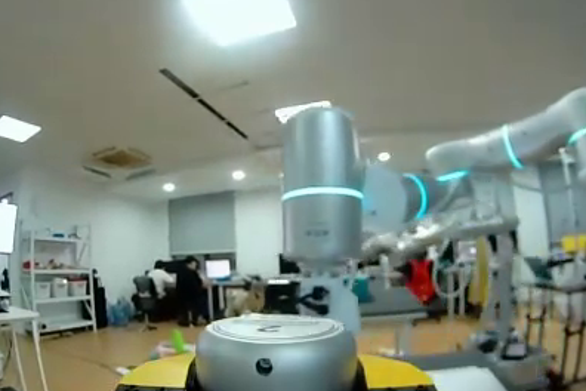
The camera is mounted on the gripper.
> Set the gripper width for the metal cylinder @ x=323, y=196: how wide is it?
9 cm
